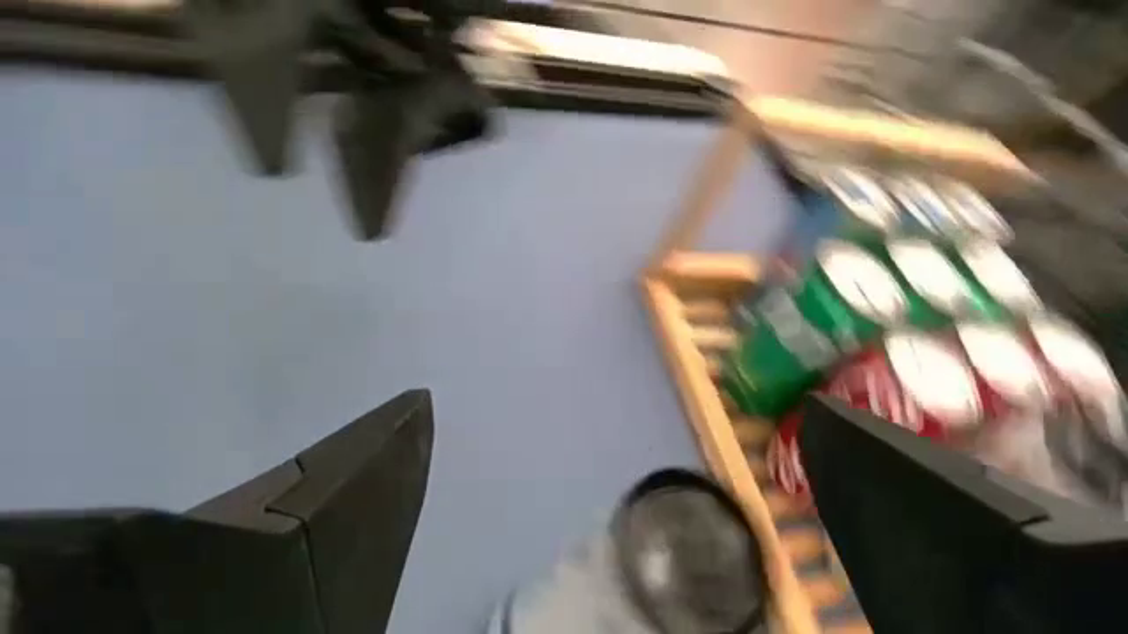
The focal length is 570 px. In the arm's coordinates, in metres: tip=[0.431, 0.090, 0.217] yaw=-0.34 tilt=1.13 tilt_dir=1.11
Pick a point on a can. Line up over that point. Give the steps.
Can: pixel (813, 319)
Going straight down, the gripper lands: below the image
Error right in the image: about 0.162 m
Error up in the image: about 0.168 m
Image right, in the arm's axes = (cos(yaw), sin(yaw)) = (cos(-0.34), sin(-0.34)) = (0.943, -0.333)
Image up, in the arm's axes = (-sin(yaw), cos(yaw)) = (0.333, 0.943)
Move = error right * image right + error up * image up = 0.162 * (0.943, -0.333) + 0.168 * (0.333, 0.943) = (0.209, 0.104) m
Goal = tip + move = (0.431, 0.090) + (0.209, 0.104) = (0.640, 0.194) m
Length of the move = sqrt(0.209^2 + 0.104^2) = 0.233 m
Lined up already (within 0.02 m)? 0.233 >= 0.02, so no
